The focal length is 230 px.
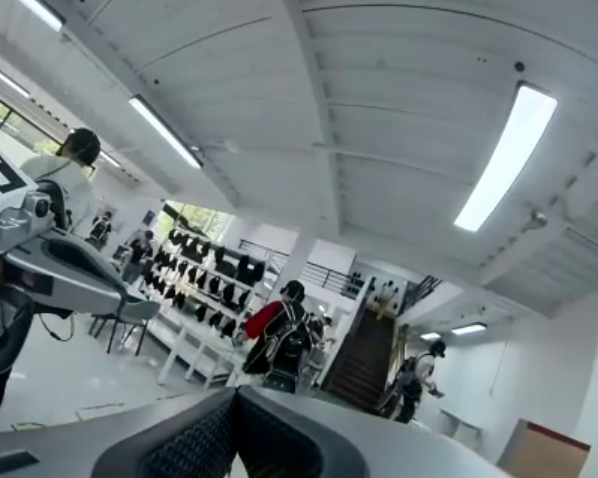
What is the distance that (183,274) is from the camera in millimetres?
3051

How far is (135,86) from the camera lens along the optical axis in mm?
1876

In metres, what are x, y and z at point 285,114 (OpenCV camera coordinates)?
(-0.087, -1.144, 2.011)

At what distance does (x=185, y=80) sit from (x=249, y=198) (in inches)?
88.81

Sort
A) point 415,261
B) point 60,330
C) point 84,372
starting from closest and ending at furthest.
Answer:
point 84,372 → point 60,330 → point 415,261

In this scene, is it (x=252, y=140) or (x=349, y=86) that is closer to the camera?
(x=349, y=86)

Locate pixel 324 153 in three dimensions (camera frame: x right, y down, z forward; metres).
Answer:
(0.240, -0.760, 2.039)

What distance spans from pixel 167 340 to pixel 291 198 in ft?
9.260

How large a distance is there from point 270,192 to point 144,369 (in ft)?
9.761

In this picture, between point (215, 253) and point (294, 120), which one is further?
point (215, 253)

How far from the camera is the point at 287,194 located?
331.4 centimetres

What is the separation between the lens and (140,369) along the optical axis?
1.823 metres

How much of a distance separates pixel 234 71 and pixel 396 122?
1346 mm

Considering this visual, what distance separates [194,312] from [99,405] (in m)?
1.835

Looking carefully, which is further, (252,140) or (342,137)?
(252,140)

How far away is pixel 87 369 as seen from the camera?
1.259 meters

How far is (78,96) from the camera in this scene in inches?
84.95

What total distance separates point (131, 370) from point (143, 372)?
157 mm

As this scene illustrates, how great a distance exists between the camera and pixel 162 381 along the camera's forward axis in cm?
180.9

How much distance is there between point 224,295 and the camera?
2786 millimetres

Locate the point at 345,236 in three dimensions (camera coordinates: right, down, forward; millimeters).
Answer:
(670, -48, 3341)

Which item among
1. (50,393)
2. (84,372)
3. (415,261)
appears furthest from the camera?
(415,261)

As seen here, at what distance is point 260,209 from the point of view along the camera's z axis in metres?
3.915
